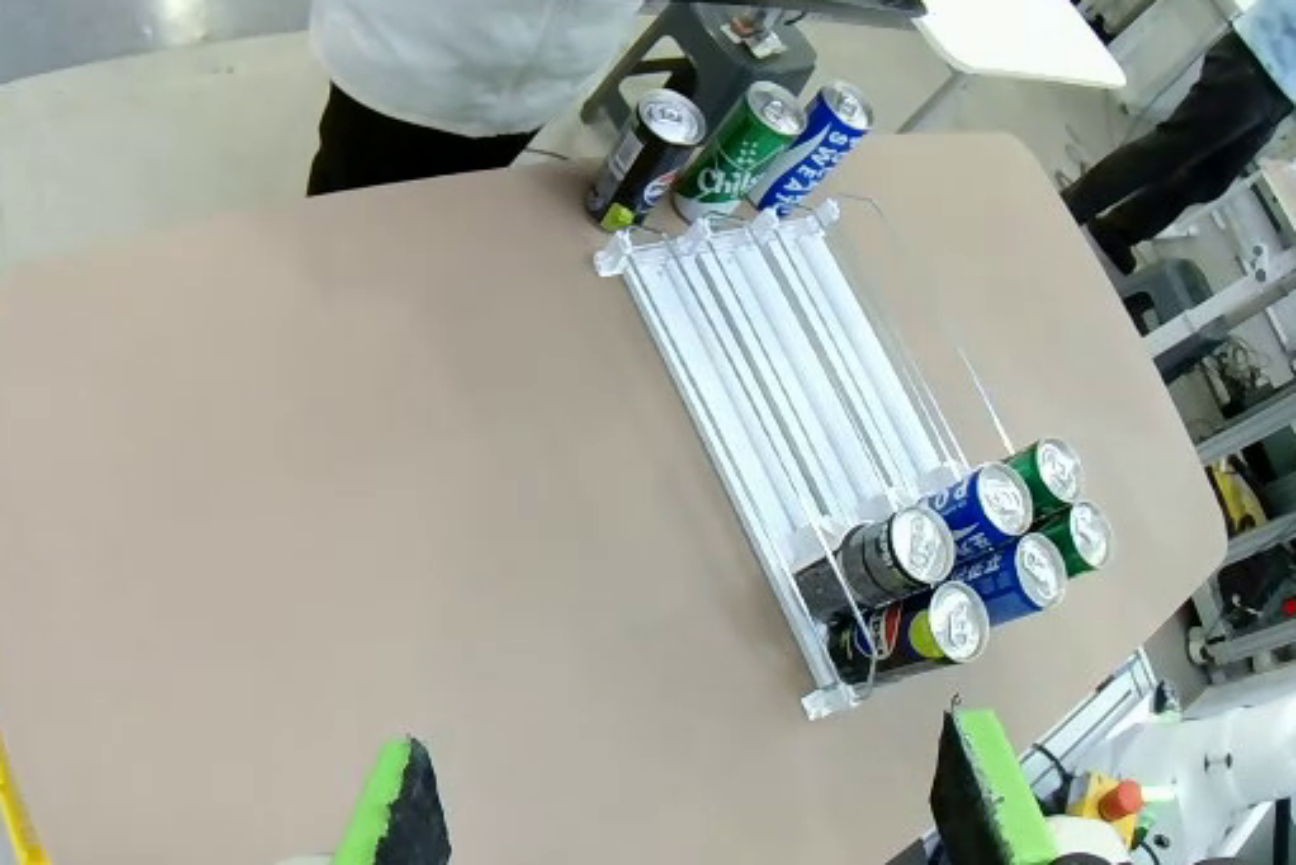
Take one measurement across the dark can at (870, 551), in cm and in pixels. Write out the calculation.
Real span ≈ 5.2 cm
Edge pixels: (861, 525), (888, 599)
Apparent span = √((888 - 861)² + (599 - 525)²) = 79 px
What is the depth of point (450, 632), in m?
0.546
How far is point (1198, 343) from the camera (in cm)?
201.7
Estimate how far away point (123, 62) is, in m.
1.561
